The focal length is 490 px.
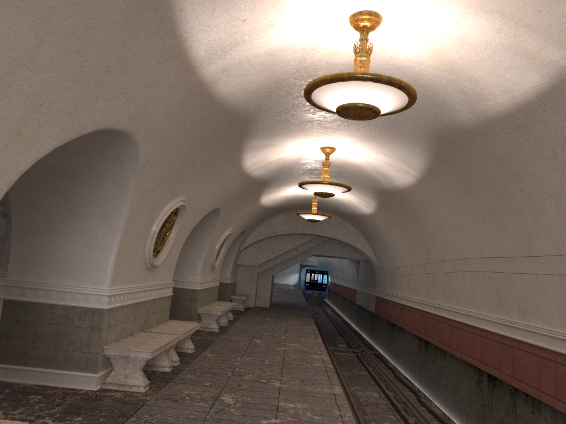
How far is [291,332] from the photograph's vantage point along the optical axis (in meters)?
13.1

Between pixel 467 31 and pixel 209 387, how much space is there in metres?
5.24

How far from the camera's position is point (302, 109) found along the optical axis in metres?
7.00

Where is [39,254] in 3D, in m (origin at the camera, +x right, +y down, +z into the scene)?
(-3.05, 0.54, 6.14)

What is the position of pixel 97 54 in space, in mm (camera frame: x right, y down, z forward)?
(-1342, -1142, 3547)

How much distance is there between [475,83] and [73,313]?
5.34 m

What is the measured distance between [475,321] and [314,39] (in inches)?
242

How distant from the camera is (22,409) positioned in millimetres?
4998

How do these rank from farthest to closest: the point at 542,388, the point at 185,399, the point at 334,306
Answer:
1. the point at 334,306
2. the point at 542,388
3. the point at 185,399

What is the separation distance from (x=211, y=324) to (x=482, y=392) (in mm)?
6317

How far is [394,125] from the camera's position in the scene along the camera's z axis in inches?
282

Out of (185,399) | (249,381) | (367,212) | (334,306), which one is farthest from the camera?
(334,306)

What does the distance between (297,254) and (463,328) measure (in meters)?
11.3

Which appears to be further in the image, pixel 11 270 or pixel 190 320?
pixel 190 320

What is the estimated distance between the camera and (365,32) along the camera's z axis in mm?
4446

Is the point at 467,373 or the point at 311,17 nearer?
the point at 311,17

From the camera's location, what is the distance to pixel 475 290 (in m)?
8.78

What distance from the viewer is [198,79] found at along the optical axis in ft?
16.1

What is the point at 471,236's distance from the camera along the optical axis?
8.38 m

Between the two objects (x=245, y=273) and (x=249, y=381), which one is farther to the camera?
(x=245, y=273)

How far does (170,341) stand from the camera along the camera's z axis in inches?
275

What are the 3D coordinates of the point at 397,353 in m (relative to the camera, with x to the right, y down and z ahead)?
(3.52, 4.33, 15.04)

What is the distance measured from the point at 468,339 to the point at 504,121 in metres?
5.02
